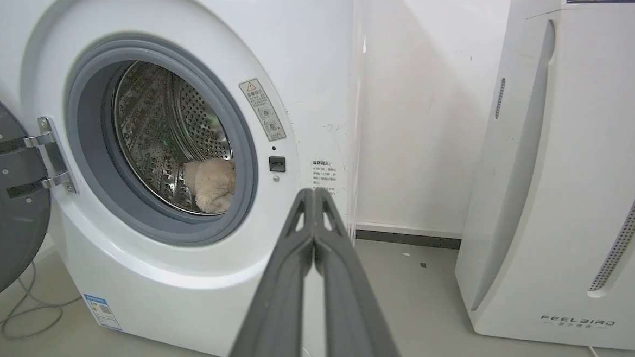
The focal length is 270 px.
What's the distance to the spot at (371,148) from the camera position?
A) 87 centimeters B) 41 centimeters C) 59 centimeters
A) 87 centimeters
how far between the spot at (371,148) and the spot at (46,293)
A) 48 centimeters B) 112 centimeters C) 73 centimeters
B) 112 centimeters
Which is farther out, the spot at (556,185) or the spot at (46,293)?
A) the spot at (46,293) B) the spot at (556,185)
A) the spot at (46,293)
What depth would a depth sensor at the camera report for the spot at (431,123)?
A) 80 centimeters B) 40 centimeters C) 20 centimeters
A) 80 centimeters
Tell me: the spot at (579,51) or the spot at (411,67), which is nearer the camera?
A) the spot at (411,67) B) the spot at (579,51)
B) the spot at (579,51)
